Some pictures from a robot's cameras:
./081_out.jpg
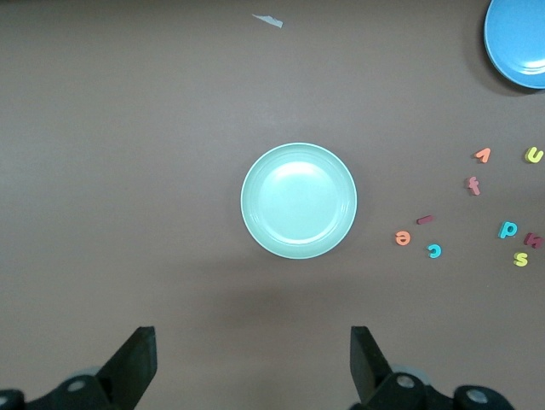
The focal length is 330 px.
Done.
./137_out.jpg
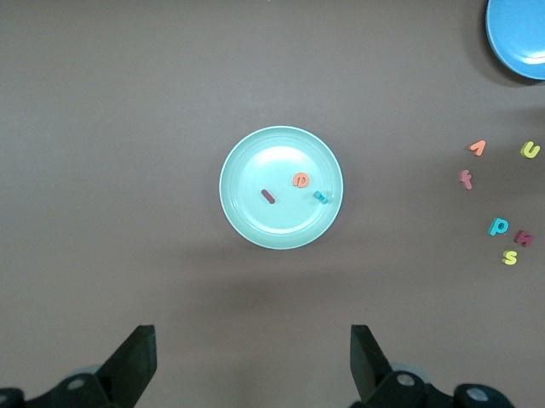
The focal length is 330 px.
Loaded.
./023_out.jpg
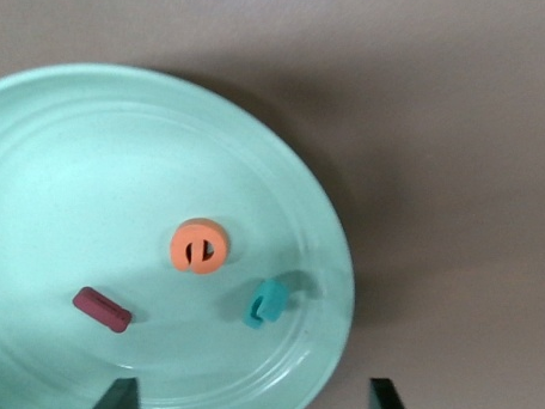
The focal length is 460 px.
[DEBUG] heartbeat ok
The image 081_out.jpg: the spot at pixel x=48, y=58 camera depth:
57 cm
